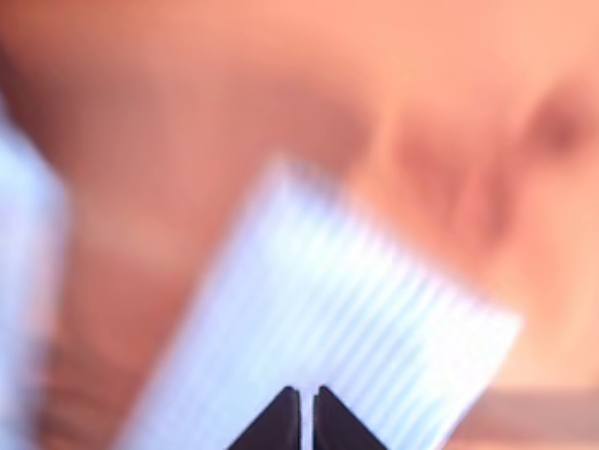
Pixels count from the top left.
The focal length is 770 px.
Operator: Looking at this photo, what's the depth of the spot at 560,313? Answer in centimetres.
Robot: 19.0 cm.
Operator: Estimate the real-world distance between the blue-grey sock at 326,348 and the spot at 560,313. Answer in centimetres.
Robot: 5.8 cm.
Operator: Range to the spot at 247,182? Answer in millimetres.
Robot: 190 mm.
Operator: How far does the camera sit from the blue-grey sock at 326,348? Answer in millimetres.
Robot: 188 mm.
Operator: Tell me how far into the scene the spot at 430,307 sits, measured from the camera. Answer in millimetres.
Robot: 189 mm.
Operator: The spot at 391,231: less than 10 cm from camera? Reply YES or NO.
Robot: NO.
